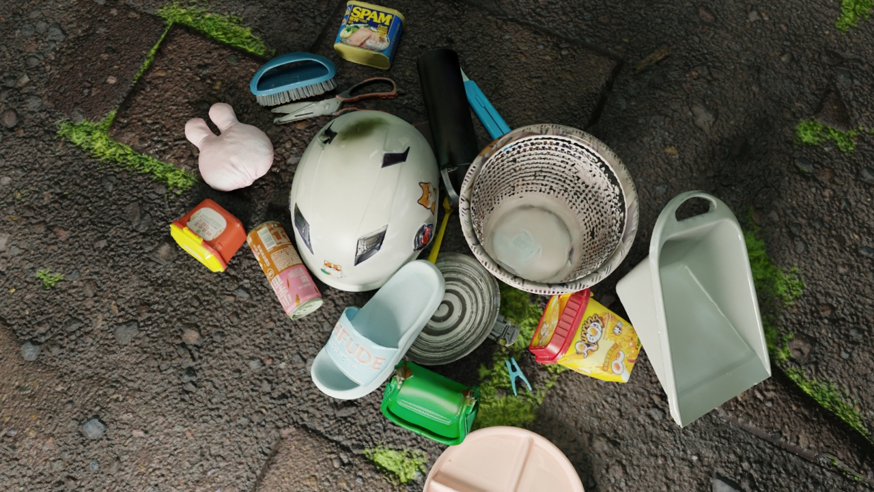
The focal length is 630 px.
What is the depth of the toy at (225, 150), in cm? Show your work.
Edge pixels: (211, 105), (258, 178)
Physical span across the line of sight ≈ 13.9 cm
Span in pixels = √((258 − 211)² + (178 − 105)²) = 87 px
Distance = focal length × physical span ÷ span in pixels = 630 × 13.9 ÷ 87 = 100.7 cm
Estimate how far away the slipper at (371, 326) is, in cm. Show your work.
Edge pixels: (425, 260), (329, 396)
Physical span across the line of sight ≈ 23.5 cm
Span in pixels = √((425 − 329)² + (396 − 260)²) = 166 px
Distance = focal length × physical span ÷ span in pixels = 630 × 23.5 ÷ 166 = 89.2 cm
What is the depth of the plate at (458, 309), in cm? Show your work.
Edge pixels: (468, 255), (431, 366)
Physical span across the line of sight ≈ 17.1 cm
Span in pixels = √((468 − 431)² + (366 − 255)²) = 117 px
Distance = focal length × physical span ÷ span in pixels = 630 × 17.1 ÷ 117 = 92.1 cm
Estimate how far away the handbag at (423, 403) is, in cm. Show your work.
Edge pixels: (385, 387), (474, 421)
Physical span across the line of sight ≈ 13.0 cm
Span in pixels = √((474 − 385)² + (421 − 387)²) = 95 px
Distance = focal length × physical span ÷ span in pixels = 630 × 13.0 ÷ 95 = 86.2 cm
